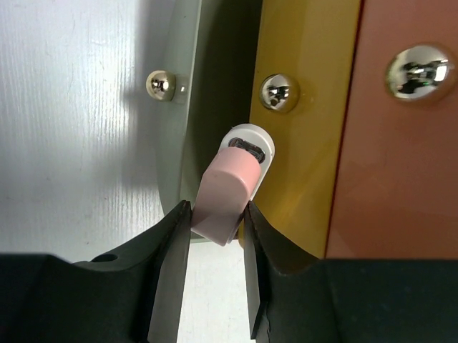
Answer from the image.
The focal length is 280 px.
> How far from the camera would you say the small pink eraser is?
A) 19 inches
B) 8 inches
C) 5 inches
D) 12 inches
C)
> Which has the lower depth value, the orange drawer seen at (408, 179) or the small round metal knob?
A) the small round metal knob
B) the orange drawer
B)
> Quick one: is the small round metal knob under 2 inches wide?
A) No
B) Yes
B)
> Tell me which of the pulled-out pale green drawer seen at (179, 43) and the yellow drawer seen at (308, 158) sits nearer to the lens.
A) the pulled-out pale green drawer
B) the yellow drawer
B)
